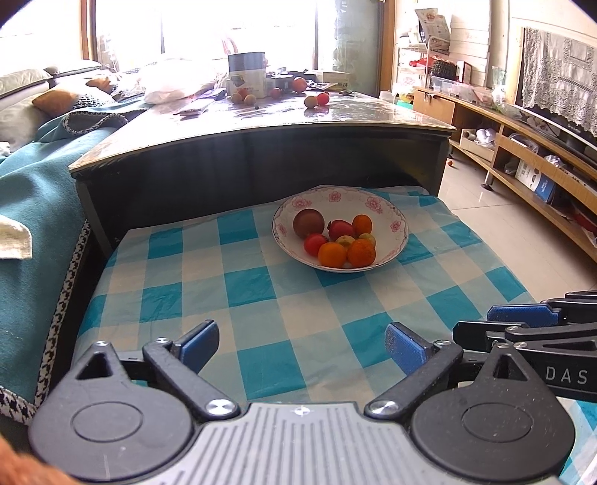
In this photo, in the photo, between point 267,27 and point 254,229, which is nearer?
point 254,229

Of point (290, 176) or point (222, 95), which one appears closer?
point (290, 176)

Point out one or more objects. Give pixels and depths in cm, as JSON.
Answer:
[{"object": "blue checked cloth", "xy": [262, 284], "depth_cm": 32.0}, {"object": "dark coffee table", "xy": [262, 123], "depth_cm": 35.4}, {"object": "white floral bowl", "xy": [378, 205], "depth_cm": 39.5}, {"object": "red tomato", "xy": [314, 243], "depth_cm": 33.4}, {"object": "box", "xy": [247, 74], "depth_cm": 57.9}, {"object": "dark brown fruit", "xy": [308, 222], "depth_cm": 35.2}]

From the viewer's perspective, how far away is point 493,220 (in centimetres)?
93.3

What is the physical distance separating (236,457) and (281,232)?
1.057 feet

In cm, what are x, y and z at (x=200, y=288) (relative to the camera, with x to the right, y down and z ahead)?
(-11.7, 5.3, 31.4)

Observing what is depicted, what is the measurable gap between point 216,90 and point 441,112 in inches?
52.69

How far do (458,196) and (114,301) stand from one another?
1264 mm

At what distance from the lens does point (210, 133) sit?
0.33 meters

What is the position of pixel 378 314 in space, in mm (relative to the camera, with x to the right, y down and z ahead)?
(86, 76, 283)

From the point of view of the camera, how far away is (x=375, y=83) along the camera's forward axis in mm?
2466

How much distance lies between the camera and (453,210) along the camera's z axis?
0.98 m

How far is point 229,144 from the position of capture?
0.35 meters

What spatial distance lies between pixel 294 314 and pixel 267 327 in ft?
0.10

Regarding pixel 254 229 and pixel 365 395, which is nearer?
pixel 365 395

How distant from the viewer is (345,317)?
28.3 cm

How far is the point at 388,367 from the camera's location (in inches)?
9.20

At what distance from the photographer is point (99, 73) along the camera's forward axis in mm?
1335
